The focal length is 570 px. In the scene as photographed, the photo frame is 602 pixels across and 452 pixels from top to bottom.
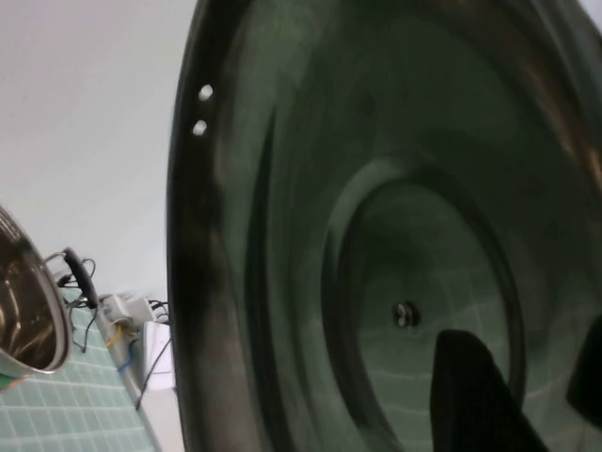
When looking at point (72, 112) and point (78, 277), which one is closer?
point (72, 112)

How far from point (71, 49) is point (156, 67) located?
4.20 inches

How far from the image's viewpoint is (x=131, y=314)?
3.426ft

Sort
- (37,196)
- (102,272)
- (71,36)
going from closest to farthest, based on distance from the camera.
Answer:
(71,36) < (37,196) < (102,272)

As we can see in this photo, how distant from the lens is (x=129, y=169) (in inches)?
33.11

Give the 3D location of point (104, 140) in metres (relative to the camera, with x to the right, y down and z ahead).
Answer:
(-0.259, -0.124, 0.766)

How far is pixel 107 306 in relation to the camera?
1.047 m

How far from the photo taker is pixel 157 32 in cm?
65.6

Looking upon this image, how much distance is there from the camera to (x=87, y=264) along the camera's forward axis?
3.303ft

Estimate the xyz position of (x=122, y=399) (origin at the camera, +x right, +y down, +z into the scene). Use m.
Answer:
(-0.283, 0.269, 0.925)

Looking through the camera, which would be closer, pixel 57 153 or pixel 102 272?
pixel 57 153

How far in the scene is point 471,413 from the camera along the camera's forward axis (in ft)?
0.266

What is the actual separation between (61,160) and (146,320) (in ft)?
1.255

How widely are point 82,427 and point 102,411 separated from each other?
8.1 centimetres

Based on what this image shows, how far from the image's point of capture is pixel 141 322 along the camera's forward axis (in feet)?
3.399

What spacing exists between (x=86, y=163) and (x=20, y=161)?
0.087 metres

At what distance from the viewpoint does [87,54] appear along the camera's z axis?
634mm

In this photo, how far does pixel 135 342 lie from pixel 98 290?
16.1cm

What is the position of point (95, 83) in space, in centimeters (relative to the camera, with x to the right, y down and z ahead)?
(-23.9, -17.8, 67.7)

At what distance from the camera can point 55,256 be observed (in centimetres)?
93.1

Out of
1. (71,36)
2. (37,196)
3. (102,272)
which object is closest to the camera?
(71,36)

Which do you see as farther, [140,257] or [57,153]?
[140,257]

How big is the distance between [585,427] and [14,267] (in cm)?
66.5
